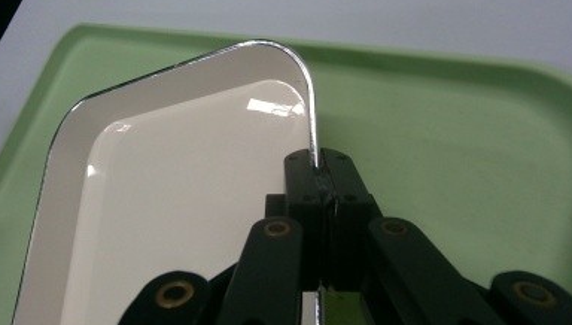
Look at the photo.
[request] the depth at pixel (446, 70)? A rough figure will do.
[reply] About 12 cm from the camera.
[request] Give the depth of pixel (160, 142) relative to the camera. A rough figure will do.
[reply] 18 cm or so.
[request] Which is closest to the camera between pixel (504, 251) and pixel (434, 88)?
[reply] Pixel (504, 251) is the nearer one.
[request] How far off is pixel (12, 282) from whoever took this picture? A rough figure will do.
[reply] Maybe 23 cm.
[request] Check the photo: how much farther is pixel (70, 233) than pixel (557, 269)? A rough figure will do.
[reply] Pixel (70, 233) is 10 cm farther back.
